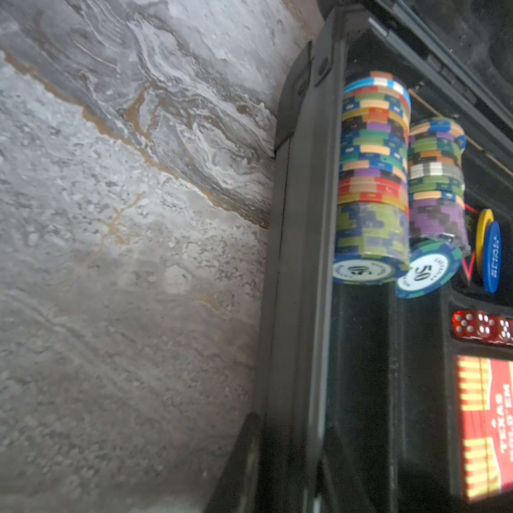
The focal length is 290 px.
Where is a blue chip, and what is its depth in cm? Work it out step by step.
Pixel: (493, 246)
Edges: (491, 292), (492, 222)
Size in the image = √((492 − 491)² + (292 − 222)²) = 70 px
Real size ≈ 4.3 cm
Distance from the camera = focal length × real size / size in the image = 290 × 4.3 / 70 = 17.8 cm
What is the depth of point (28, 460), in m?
0.08
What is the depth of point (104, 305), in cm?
9.6
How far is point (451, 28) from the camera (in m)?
0.14
